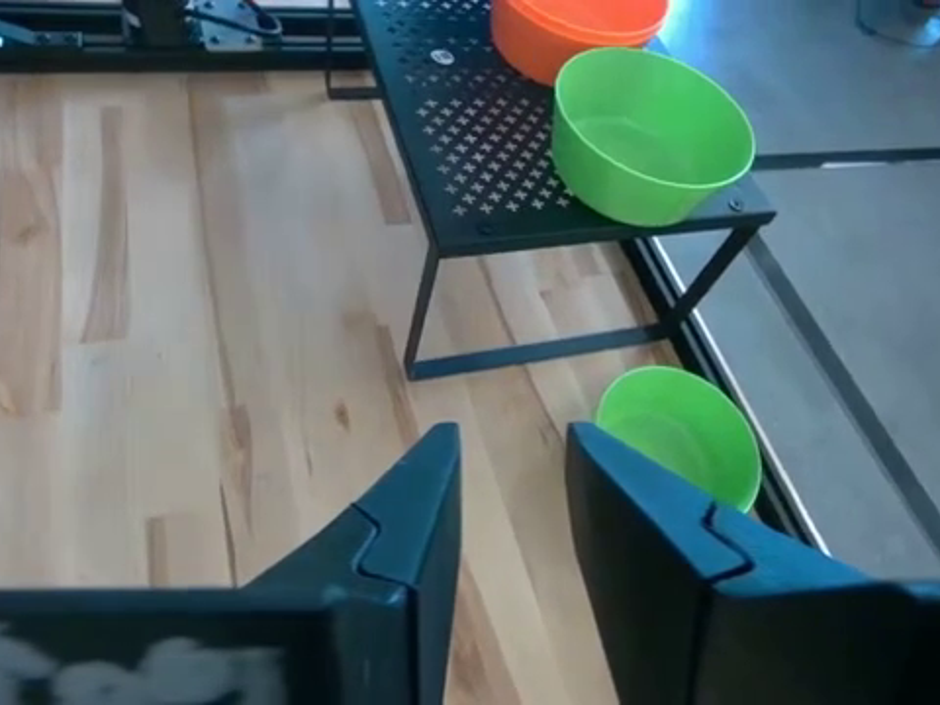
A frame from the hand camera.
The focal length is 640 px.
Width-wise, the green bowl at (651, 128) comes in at 117 millimeters.
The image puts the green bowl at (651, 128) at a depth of 411 millimeters.
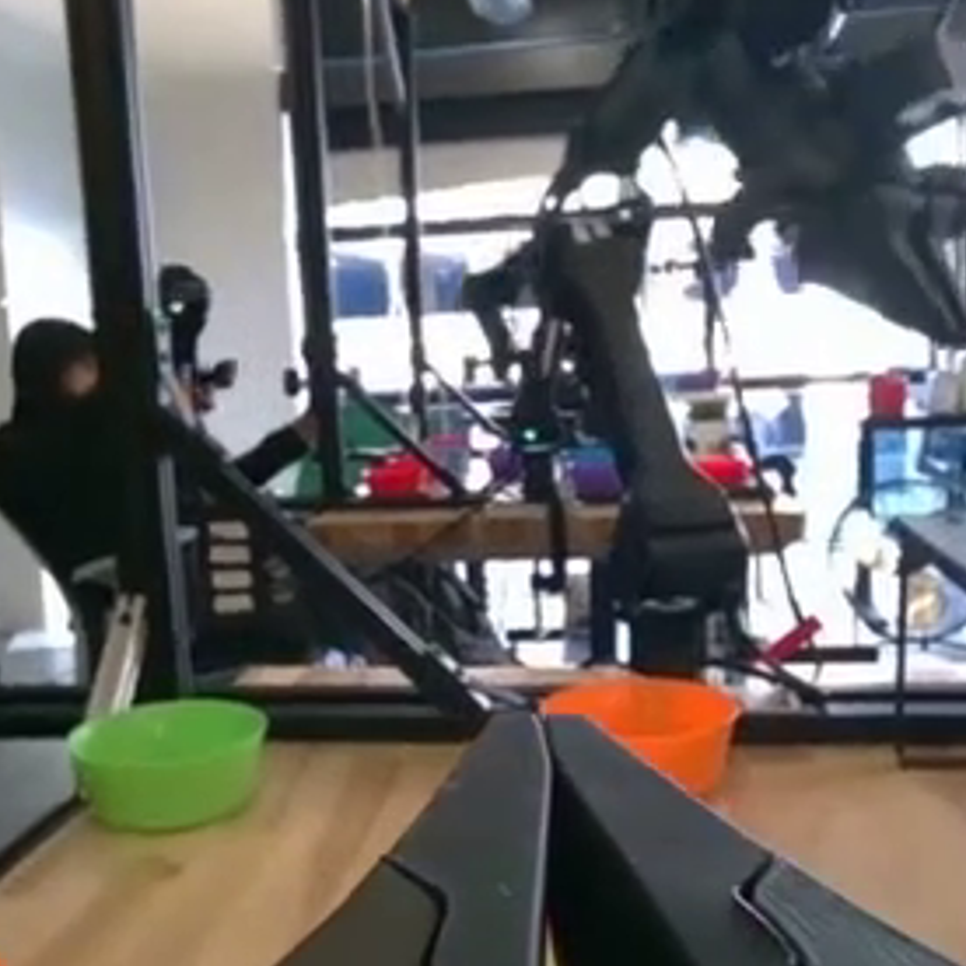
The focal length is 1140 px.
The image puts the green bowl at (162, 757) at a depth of 717 millimeters.
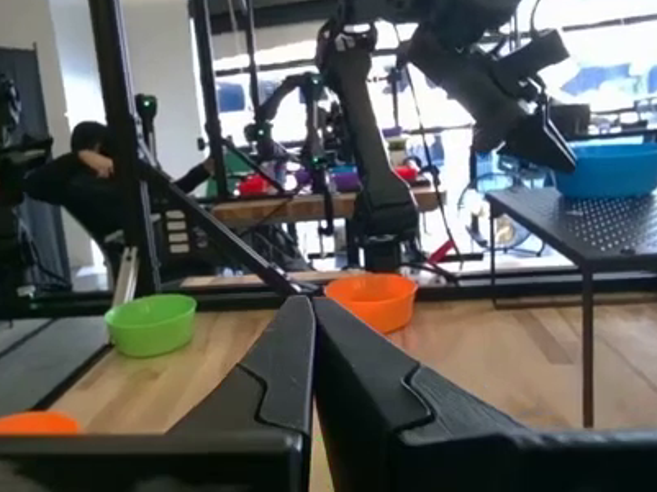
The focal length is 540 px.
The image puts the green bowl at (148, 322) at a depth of 721 millimeters.
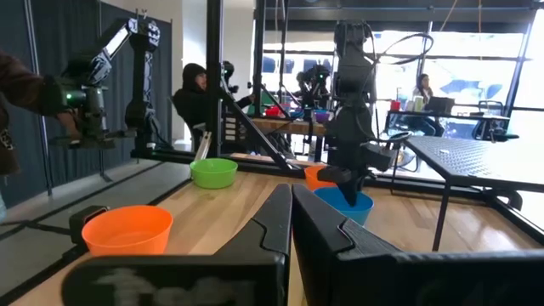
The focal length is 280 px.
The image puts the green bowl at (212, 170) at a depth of 727 millimeters.
